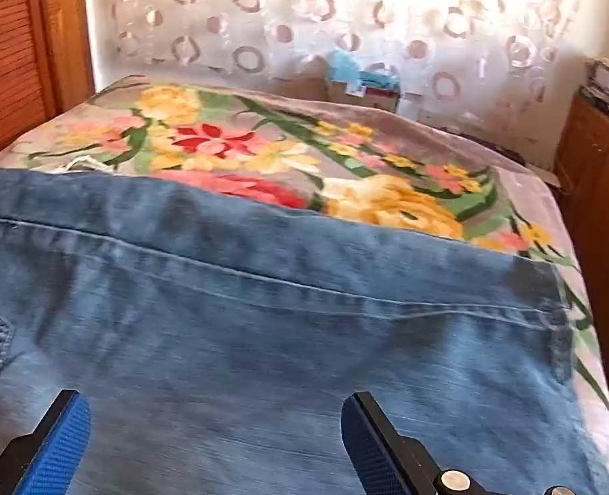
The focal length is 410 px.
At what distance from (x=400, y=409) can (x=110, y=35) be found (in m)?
2.20

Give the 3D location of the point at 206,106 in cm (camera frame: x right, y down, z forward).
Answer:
(-25.8, -40.0, 108.4)

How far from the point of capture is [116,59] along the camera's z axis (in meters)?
1.82

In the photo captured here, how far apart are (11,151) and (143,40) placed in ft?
4.28

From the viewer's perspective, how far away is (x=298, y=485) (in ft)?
0.44

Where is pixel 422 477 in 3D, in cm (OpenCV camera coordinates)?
(2.7, 4.6, 7.3)

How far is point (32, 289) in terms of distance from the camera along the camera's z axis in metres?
0.17

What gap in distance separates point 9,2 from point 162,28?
1.03 meters

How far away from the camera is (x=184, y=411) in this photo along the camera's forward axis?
149 mm

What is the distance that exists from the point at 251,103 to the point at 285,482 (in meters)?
1.12

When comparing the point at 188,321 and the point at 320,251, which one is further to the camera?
the point at 320,251

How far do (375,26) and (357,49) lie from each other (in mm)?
141

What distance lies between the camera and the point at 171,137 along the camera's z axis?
0.93 metres

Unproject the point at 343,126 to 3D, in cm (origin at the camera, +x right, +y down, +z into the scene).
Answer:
(11.6, -32.8, 109.0)

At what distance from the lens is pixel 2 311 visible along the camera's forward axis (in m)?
0.16

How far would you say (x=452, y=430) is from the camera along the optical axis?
0.498 feet

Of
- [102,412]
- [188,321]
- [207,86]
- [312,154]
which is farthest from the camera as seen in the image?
[207,86]

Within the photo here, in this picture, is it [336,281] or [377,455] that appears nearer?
[377,455]

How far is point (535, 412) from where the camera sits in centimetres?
15.4

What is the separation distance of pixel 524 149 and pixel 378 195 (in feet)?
4.25

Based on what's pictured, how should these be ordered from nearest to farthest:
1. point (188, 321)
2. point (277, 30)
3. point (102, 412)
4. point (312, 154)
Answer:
point (102, 412) < point (188, 321) < point (312, 154) < point (277, 30)

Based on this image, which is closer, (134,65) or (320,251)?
(320,251)

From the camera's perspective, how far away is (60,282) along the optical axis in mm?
179
